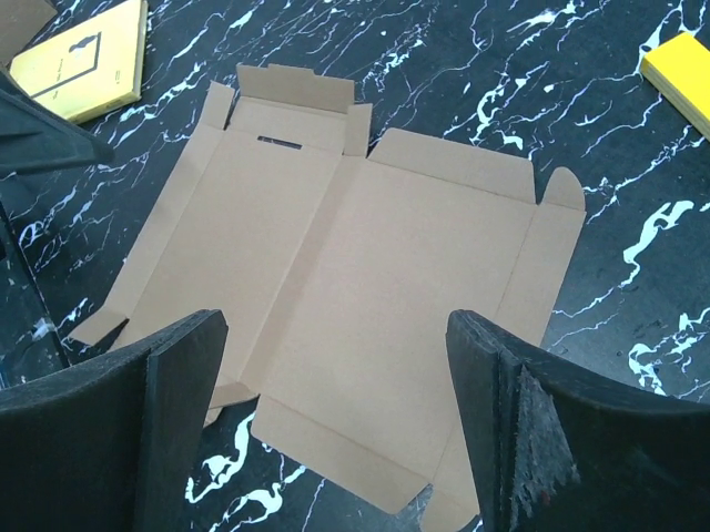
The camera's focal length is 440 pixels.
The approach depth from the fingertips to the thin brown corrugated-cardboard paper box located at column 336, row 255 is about 5.5in.
